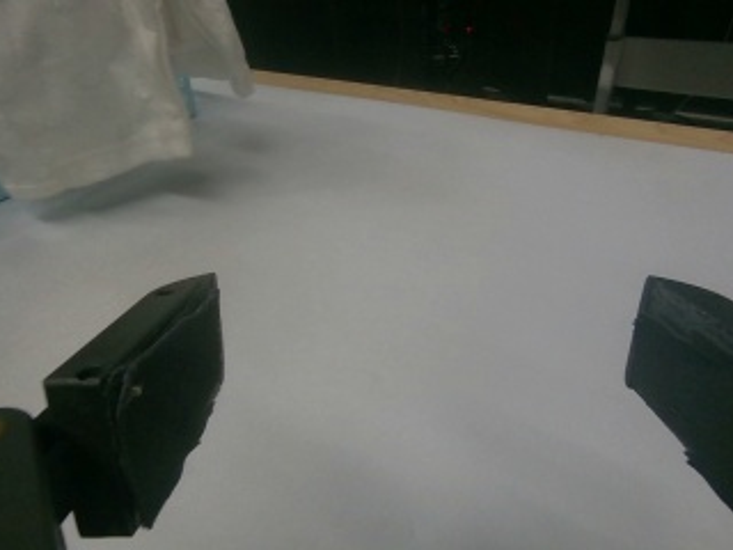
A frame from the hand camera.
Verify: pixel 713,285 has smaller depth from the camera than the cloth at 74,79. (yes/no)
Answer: Yes
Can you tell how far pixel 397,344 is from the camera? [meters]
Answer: About 0.236m
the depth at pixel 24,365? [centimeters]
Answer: About 24.5cm
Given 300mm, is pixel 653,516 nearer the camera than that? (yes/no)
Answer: Yes
